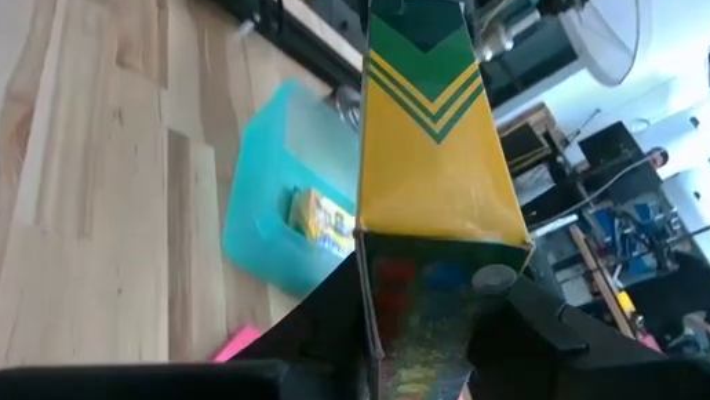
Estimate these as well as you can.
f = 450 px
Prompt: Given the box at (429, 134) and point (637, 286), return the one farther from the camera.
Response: The farther one is point (637, 286).

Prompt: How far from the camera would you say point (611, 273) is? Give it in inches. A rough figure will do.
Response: Maybe 109 in.

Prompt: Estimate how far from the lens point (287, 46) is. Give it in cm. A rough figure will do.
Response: I'd estimate 57 cm.

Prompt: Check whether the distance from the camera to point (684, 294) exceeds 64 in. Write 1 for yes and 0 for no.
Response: 1

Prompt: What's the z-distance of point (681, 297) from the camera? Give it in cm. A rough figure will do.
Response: Close to 270 cm.

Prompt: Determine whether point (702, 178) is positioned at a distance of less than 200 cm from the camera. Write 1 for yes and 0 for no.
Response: 0

